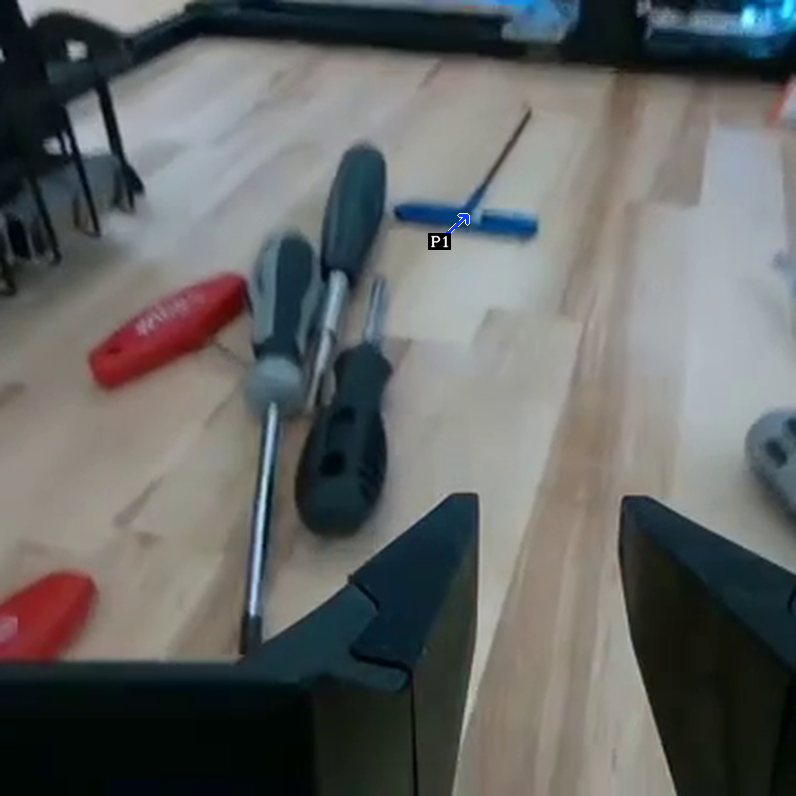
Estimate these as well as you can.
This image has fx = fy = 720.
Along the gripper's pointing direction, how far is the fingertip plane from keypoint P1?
305 millimeters
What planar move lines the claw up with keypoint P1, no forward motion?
Left by 21 millimeters and up by 19 millimeters
